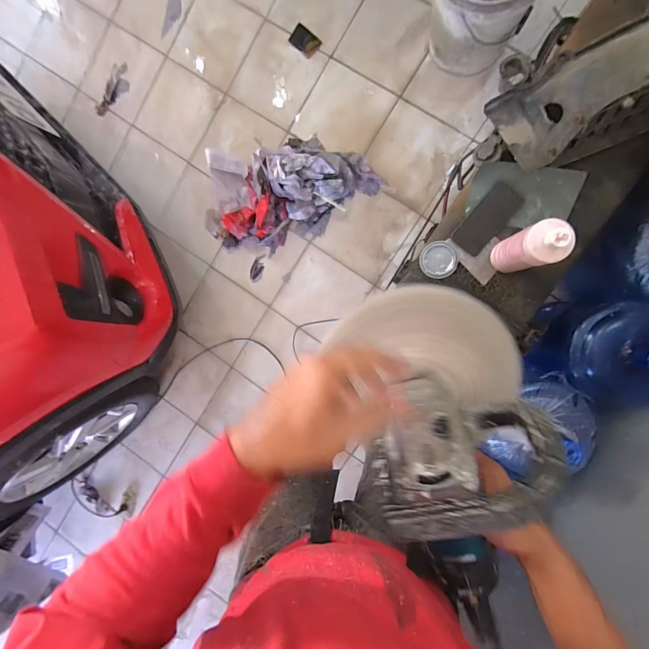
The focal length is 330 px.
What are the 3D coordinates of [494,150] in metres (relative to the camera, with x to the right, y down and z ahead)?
(0.397, -0.405, 0.775)

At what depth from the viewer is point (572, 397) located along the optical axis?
82.0 centimetres

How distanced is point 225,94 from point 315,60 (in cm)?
37.0

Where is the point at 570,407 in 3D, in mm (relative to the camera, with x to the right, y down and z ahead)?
(597, 203, 809)

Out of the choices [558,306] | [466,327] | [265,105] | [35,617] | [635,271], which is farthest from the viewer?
[265,105]

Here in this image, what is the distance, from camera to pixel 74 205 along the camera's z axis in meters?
0.88

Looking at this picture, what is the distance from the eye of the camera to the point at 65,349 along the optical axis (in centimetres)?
75.7

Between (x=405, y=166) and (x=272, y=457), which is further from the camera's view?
(x=405, y=166)

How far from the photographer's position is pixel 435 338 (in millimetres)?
400

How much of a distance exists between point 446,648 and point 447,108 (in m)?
1.40

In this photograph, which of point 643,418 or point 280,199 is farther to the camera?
point 280,199

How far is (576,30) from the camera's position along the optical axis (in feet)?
2.65

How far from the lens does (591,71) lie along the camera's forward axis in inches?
24.68

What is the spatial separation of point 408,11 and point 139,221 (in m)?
1.16

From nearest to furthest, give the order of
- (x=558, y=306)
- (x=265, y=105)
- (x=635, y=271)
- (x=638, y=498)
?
(x=638, y=498)
(x=635, y=271)
(x=558, y=306)
(x=265, y=105)

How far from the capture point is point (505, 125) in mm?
771

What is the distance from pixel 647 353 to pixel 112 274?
130.3 cm

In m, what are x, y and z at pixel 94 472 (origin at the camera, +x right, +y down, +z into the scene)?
(-1.033, 0.666, 1.498)

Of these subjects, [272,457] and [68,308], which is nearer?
[272,457]

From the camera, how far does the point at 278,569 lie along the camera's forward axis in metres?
0.39

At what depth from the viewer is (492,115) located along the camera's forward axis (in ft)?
2.54

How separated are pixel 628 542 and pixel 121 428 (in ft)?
5.19

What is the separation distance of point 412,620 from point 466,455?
155mm
